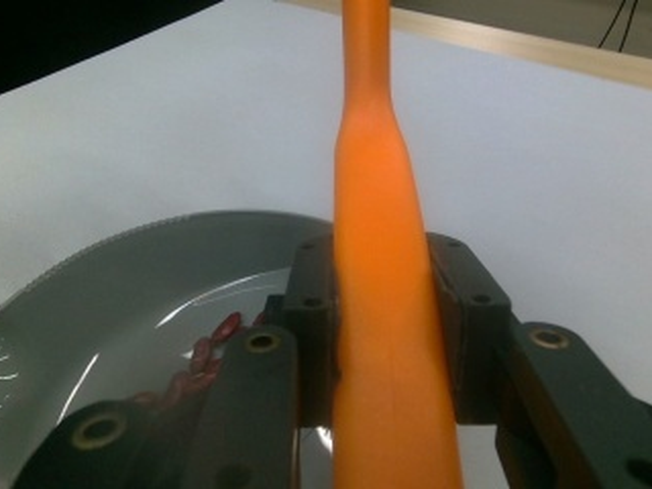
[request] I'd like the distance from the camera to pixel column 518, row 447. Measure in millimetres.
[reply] 67
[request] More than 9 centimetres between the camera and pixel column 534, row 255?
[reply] Yes
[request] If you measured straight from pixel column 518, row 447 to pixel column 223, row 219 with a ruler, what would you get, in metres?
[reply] 0.155
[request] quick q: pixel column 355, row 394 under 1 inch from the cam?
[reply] No
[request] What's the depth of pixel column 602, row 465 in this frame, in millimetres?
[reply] 46
